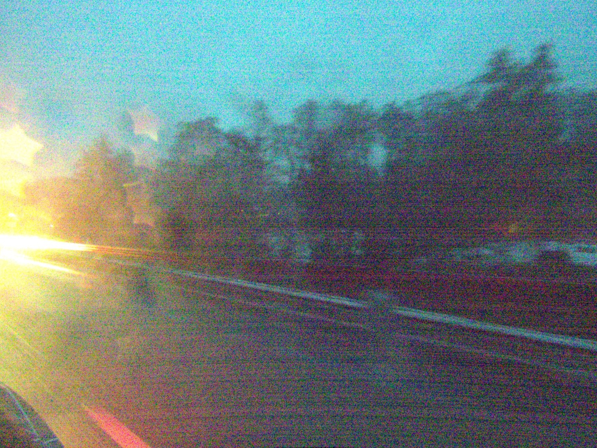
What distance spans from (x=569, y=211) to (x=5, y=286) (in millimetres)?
41366

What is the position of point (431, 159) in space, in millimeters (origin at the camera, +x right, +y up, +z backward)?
(15638, 7394, -42979)

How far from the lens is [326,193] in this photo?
166 feet

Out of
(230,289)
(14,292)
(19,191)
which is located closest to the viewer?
(14,292)

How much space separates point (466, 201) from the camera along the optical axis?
40.1m

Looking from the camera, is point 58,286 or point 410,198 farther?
point 410,198

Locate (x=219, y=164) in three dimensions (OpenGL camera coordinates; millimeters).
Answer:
(-10196, 7558, -49256)

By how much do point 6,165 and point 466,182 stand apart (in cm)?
3991

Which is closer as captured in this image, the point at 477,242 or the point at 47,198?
the point at 47,198

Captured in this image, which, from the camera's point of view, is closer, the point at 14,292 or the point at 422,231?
the point at 14,292

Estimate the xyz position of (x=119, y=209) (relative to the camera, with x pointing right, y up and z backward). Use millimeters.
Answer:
(-32547, 2610, -69801)

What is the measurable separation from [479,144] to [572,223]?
11.2 meters

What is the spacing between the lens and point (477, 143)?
37492mm

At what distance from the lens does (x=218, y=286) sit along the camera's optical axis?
23.2 metres

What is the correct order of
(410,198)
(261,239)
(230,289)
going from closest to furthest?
(230,289) → (261,239) → (410,198)

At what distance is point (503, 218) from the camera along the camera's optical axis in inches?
1639

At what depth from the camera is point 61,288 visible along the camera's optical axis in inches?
388

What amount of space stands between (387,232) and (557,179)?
30.8 metres

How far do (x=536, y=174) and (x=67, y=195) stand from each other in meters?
80.4

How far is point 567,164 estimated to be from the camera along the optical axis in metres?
35.8

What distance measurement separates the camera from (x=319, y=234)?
44.2 metres

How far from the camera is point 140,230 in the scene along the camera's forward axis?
2947 inches

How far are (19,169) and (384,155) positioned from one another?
43.5 m
